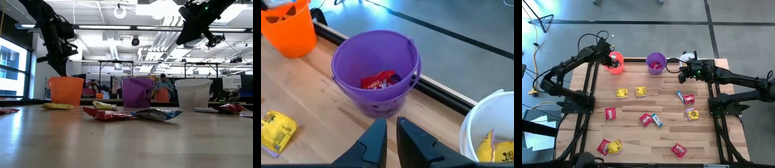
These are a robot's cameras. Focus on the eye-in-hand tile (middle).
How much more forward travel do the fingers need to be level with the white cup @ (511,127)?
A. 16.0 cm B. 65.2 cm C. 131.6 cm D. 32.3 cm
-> A.
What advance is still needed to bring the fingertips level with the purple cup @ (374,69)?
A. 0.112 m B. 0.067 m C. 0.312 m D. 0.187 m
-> C.
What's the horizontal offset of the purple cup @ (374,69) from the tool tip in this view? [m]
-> Left 0.012 m
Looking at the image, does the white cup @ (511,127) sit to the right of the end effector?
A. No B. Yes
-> B.
